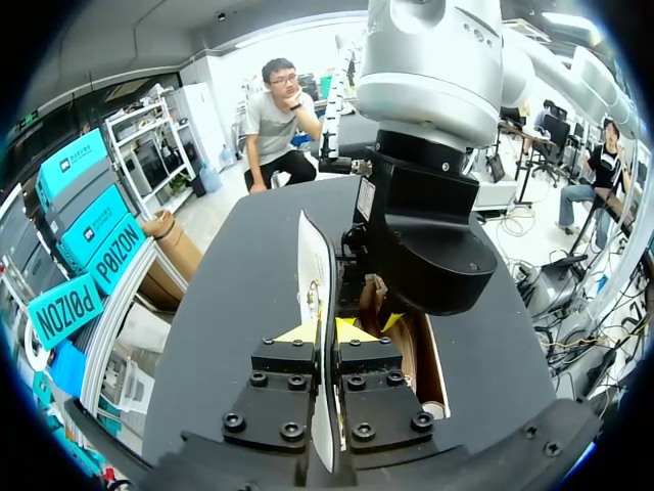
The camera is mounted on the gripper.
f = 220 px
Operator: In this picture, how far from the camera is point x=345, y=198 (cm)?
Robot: 58.7cm
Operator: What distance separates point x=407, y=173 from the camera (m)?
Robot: 0.108m
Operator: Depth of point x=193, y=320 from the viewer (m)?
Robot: 0.363m
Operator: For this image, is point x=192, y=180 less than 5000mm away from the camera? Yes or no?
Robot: yes
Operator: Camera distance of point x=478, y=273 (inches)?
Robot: 3.4in
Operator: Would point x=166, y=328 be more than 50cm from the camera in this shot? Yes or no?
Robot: yes
